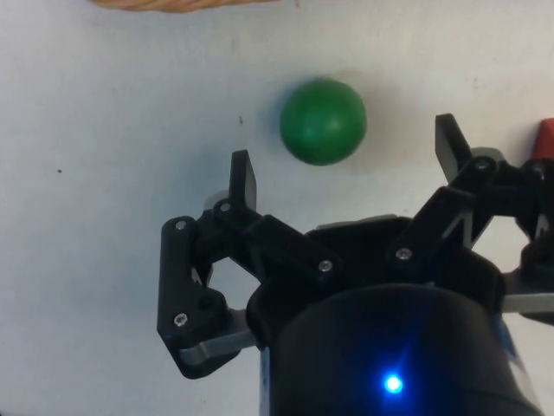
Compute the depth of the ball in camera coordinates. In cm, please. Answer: roughly 25.0 centimetres
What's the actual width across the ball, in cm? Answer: roughly 4.3 centimetres
